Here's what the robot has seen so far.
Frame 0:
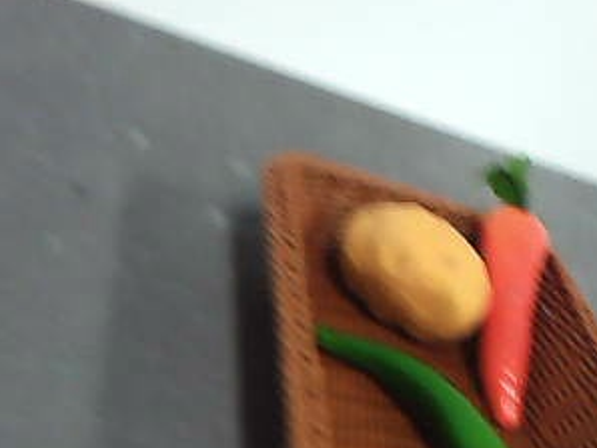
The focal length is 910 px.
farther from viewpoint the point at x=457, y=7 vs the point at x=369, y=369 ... point at x=457, y=7
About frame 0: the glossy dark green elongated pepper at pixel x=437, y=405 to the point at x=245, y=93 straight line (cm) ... 37
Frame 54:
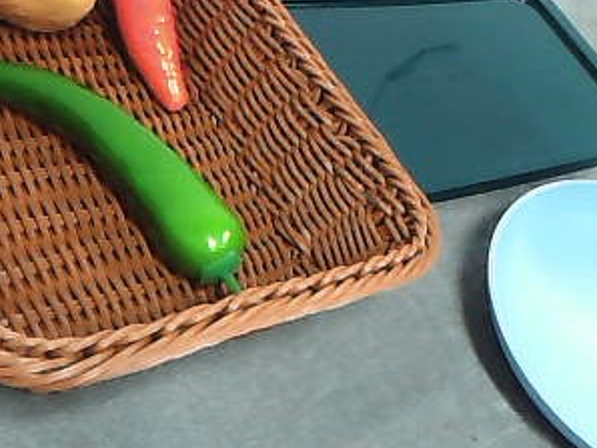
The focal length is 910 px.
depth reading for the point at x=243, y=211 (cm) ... 42
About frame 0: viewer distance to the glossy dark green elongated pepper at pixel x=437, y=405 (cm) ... 42
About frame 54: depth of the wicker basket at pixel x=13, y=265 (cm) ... 38
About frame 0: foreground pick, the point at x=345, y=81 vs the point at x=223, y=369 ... point at x=223, y=369
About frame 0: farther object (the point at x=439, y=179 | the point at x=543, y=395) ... point at x=439, y=179
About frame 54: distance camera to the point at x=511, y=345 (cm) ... 42
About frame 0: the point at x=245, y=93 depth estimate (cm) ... 72
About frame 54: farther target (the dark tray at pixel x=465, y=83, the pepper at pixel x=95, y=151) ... dark tray
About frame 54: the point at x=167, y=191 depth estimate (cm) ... 38
